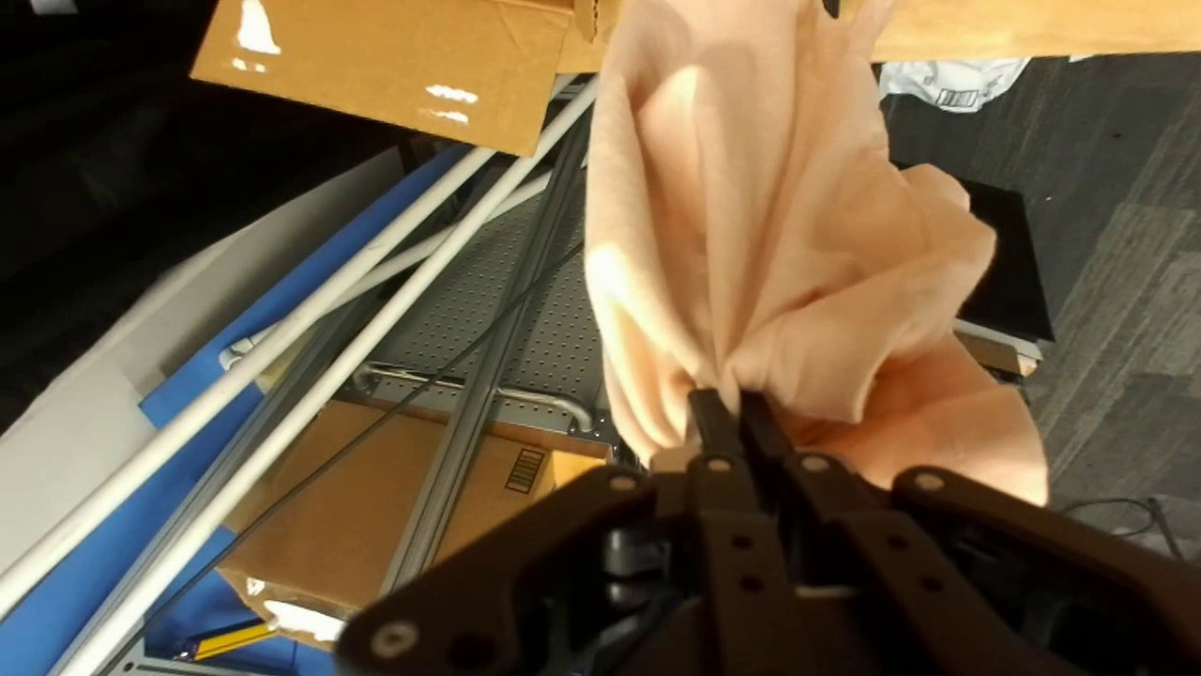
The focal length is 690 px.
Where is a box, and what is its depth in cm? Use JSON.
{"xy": [439, 67], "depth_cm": 50.0}
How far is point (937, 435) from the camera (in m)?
0.154
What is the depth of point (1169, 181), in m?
1.408
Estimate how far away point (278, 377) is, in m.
1.291
